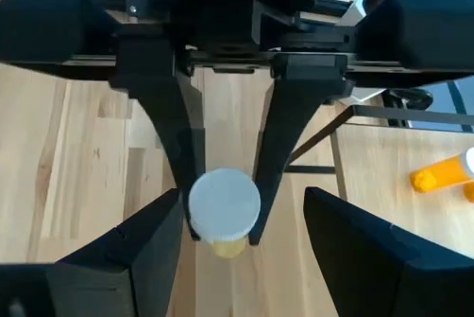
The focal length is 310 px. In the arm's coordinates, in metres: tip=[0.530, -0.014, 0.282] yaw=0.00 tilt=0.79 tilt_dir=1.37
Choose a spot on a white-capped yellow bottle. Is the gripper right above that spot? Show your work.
White-capped yellow bottle: at (225, 202)
Going straight down, the gripper lands at: (248, 199)
Offset right in the picture ≈ -0.008 m
Offset up in the picture ≈ -0.001 m
Picture right, in the arm's axes = (cos(yaw), sin(yaw)) = (cos(0.00), sin(0.00)) = (1.000, 0.000)
Picture up, in the arm's axes = (-sin(yaw), cos(yaw)) = (0.000, 1.000)
Move = offset right × picture right + offset up × picture up = -0.008 × (1.000, 0.000) + (-0.001) × (0.000, 1.000) = (-0.008, -0.001) m
Goal = tip + move = (0.530, -0.014) + (-0.008, -0.001) = (0.522, -0.015) m
Distance to move = √((-0.008)² + (-0.001)²) = 0.008 m
Lined up (within 0.02 m)? 0.008 < 0.02, so yes
